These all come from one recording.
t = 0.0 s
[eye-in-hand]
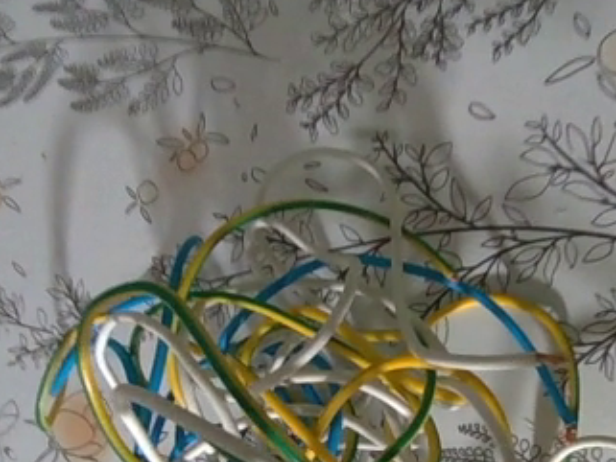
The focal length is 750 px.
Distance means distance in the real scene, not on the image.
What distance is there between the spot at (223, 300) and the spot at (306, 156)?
3 centimeters

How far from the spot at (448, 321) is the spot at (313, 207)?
4 centimeters

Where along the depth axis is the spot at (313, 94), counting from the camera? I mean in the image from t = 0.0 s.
16 centimeters

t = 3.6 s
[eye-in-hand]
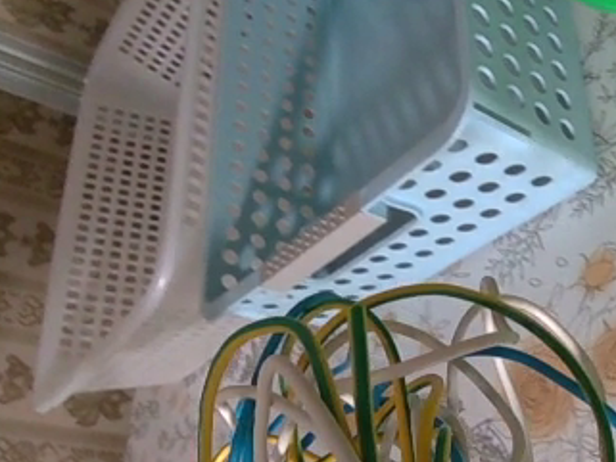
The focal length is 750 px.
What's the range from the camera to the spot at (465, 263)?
36 centimeters

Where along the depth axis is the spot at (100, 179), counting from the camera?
69 centimeters

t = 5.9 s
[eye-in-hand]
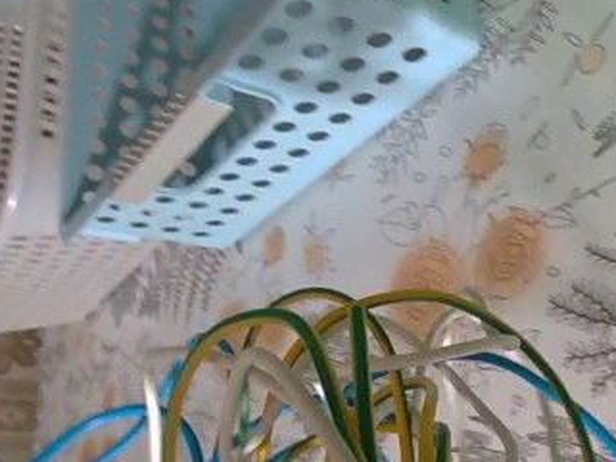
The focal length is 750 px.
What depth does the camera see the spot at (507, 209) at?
24 centimeters

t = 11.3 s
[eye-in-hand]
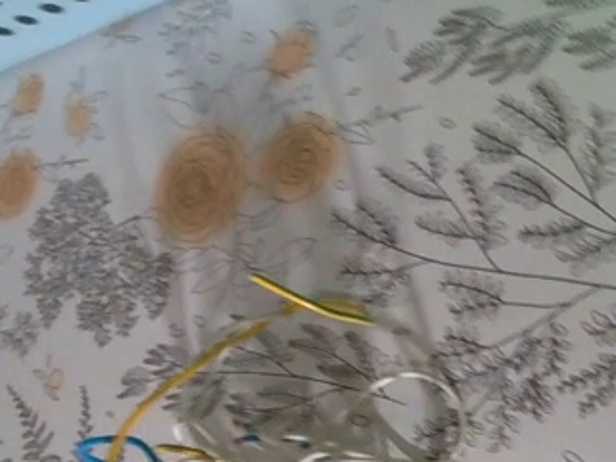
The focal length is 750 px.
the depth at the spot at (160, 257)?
27 centimeters

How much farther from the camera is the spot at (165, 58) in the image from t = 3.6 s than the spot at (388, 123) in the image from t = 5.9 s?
41 centimeters

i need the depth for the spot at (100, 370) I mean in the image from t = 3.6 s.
51 centimeters

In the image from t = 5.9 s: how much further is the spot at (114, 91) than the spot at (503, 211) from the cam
17 centimeters

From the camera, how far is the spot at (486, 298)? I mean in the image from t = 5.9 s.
24 centimeters

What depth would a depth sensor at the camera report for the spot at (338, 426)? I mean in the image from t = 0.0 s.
14 centimeters

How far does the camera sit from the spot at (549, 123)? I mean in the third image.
23 centimeters

